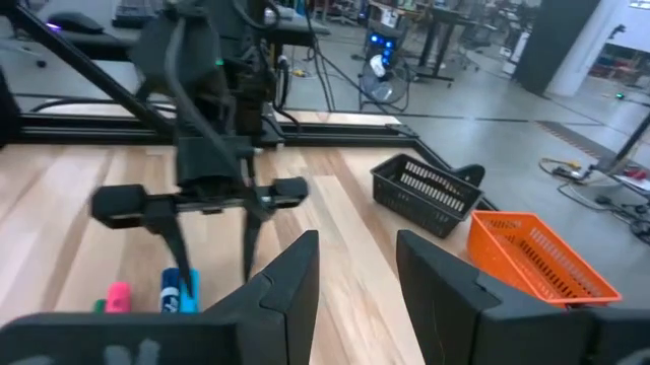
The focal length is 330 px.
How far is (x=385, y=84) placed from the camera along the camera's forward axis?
3.406 meters

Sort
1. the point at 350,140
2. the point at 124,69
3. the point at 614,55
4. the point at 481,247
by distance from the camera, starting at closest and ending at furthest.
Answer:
the point at 481,247, the point at 350,140, the point at 124,69, the point at 614,55

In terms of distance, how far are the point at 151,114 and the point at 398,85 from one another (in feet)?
10.622

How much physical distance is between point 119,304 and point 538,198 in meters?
2.854

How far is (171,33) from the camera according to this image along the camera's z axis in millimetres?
248

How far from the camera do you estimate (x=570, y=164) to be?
3.130m

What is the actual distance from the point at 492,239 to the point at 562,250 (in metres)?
0.109

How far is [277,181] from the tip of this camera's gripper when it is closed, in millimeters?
214

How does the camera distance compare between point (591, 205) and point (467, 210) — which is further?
point (591, 205)

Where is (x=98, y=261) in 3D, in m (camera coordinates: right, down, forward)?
(-0.244, 0.083, 0.350)

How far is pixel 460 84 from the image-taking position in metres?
4.863

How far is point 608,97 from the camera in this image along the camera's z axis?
4.767m

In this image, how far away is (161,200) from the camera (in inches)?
11.21

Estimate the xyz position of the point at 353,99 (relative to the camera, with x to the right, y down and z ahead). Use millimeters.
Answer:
(289, -878, 3444)

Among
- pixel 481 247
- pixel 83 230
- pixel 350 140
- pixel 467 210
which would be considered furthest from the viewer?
pixel 350 140

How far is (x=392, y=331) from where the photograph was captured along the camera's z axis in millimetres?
345

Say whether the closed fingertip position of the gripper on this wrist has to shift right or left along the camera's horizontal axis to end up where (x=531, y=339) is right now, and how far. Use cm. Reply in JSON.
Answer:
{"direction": "right", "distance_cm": 1.8}

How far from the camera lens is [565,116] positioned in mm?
4479

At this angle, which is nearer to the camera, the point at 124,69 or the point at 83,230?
the point at 83,230

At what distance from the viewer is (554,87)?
15.927 feet

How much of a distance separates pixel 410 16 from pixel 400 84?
4.626 feet

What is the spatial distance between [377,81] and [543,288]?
10.502 feet

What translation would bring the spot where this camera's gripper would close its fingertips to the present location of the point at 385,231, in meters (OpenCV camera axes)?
(0.076, 0.051, 0.372)

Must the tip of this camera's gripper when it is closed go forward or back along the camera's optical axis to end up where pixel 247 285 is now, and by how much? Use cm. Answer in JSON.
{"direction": "back", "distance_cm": 4.0}

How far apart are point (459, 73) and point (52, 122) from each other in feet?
17.971

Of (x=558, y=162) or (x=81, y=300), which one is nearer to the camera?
(x=81, y=300)

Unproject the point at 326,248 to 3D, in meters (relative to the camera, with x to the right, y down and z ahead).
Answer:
(0.000, 0.085, 0.429)
